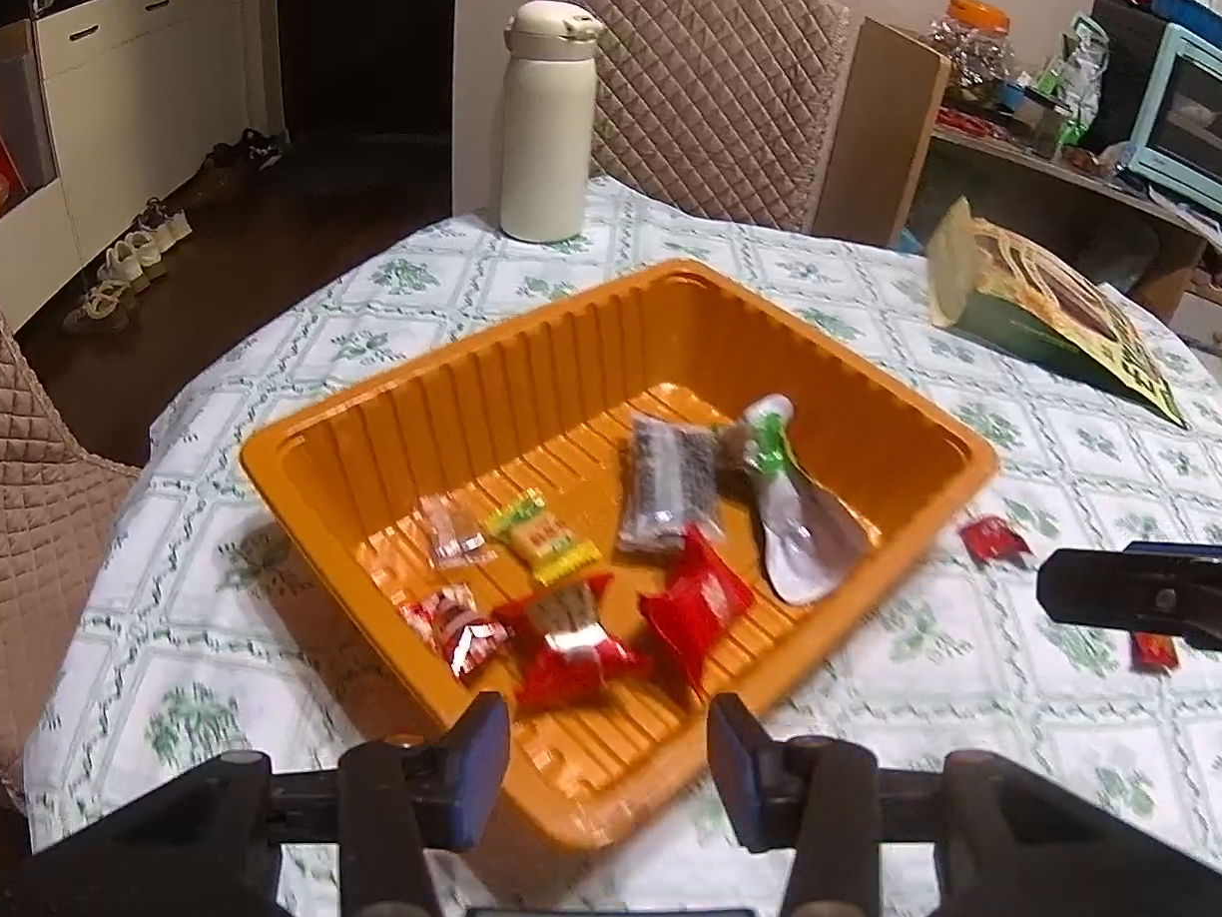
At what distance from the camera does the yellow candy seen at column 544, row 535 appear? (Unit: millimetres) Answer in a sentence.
In this image, the depth of the yellow candy seen at column 544, row 535 is roughly 324 mm.
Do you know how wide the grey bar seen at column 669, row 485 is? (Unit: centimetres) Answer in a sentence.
Width-wise, the grey bar seen at column 669, row 485 comes in at 4.4 cm.
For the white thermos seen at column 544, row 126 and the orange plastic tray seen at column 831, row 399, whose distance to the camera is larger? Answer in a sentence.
Between the white thermos seen at column 544, row 126 and the orange plastic tray seen at column 831, row 399, the one lying at greater depth is the white thermos.
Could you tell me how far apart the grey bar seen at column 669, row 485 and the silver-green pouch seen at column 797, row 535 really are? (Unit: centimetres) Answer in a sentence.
A straight line from the grey bar seen at column 669, row 485 to the silver-green pouch seen at column 797, row 535 would be 6.4 cm long.
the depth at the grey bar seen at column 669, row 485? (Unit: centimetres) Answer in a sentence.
From where the picture was taken, the grey bar seen at column 669, row 485 is about 33.8 cm away.
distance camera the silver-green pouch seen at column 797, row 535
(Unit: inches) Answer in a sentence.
The range from the camera to the silver-green pouch seen at column 797, row 535 is 13.4 in.
